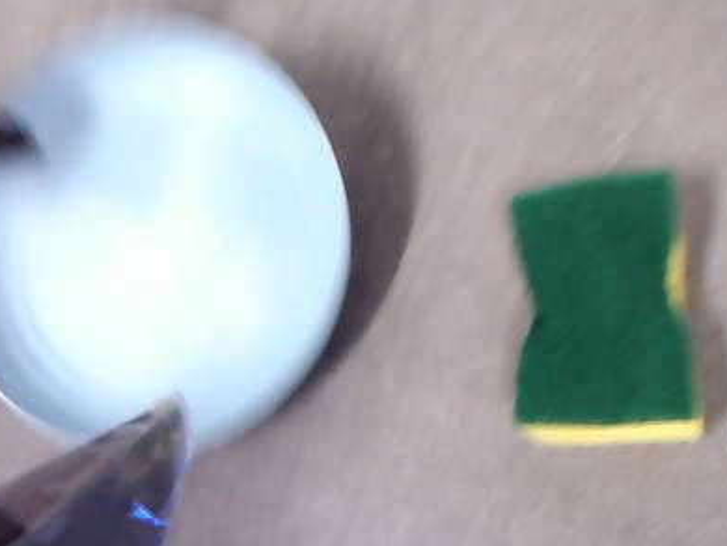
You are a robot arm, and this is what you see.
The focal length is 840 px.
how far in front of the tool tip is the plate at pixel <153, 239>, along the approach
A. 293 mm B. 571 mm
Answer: A
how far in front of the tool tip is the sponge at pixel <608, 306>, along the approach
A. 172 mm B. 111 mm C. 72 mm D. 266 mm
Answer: A
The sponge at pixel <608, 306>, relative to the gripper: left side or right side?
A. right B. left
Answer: A
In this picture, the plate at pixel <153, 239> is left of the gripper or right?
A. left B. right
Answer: A
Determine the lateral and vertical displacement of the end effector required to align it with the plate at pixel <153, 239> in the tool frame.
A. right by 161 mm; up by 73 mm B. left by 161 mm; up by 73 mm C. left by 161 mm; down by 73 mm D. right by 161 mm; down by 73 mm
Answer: C
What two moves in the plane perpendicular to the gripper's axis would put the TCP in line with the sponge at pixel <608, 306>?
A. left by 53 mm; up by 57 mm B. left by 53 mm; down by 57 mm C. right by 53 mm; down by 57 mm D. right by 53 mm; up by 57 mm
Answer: C
